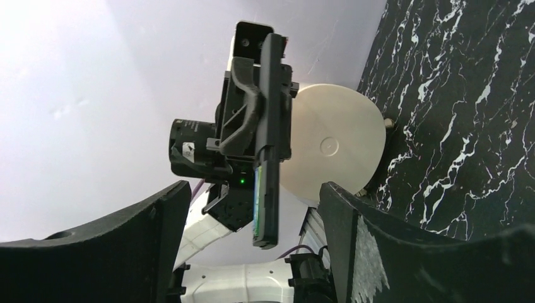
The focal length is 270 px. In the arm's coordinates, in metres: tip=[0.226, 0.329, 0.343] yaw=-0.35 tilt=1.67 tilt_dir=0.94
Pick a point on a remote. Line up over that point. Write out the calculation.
Remote: pixel (270, 202)
Where the gripper would land: (267, 190)
Gap right in the image ≈ -0.004 m
Gap up in the image ≈ -0.004 m
Image right, in the arm's axes = (cos(yaw), sin(yaw)) = (cos(-0.35), sin(-0.35)) = (0.939, -0.343)
Image up, in the arm's axes = (-sin(yaw), cos(yaw)) = (0.343, 0.939)
Move = gap right * image right + gap up * image up = -0.004 * (0.939, -0.343) + (-0.004) * (0.343, 0.939) = (-0.005, -0.002) m
New position = tip + move = (0.226, 0.329) + (-0.005, -0.002) = (0.221, 0.327) m
Distance to move = sqrt((-0.005)^2 + (-0.002)^2) = 0.005 m
Lined up before the move (within 0.02 m)? 0.005 < 0.02, so yes
